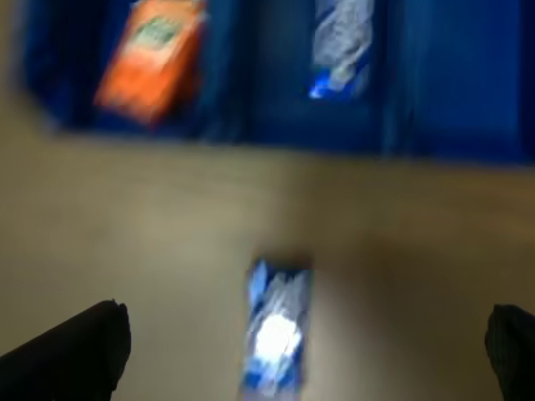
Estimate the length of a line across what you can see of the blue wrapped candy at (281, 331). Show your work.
Real size ~ 3.7 cm
Opposite edges: (247, 329), (306, 333)
Size in pixels = sqrt((306 - 247)**2 + (333 - 329)**2) = 59 px
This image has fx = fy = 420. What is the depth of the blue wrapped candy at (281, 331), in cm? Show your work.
Distance from the camera = focal length * real size / size in pixels = 420 * 3.7 / 59 = 26.3 cm
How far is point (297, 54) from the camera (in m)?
0.292
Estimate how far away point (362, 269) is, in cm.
28.5
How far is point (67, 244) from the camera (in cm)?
28.2
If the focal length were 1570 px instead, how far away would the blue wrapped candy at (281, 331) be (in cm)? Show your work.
Distance from the camera = focal length * real size / size in pixels = 1570 * 3.7 / 59 = 98.5 cm
